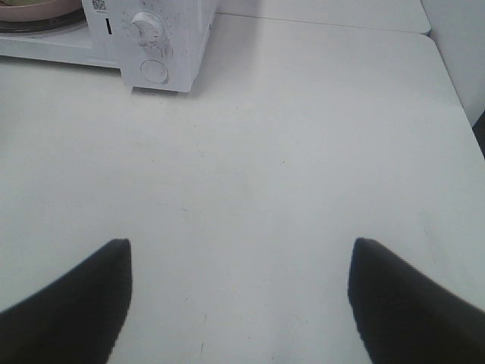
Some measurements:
How much should the end effector move right or left, up or down, and forward or back to get to the white microwave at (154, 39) in inches?
Answer:
left by 3.7 inches, up by 2.1 inches and forward by 14.3 inches
Along the gripper frame's vertical axis, how far is the round button at (154, 70) from where the gripper points in inches?
Answer:
up by 0.6 inches
On which side, left or right, of the fingers is the round button at (154, 70)?
Answer:
left
How far ahead of your fingertips is the round button at (154, 70), counting only the way the gripper faces in inches?
Answer:
16.0 inches
